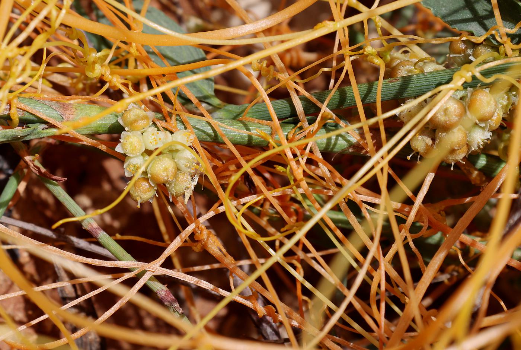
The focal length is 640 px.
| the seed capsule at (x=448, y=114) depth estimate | 2 inches |
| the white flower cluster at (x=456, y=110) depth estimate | 2 inches |
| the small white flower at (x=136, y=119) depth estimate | 2 inches |
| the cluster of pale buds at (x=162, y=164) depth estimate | 2 inches |
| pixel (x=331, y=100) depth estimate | 2 inches |
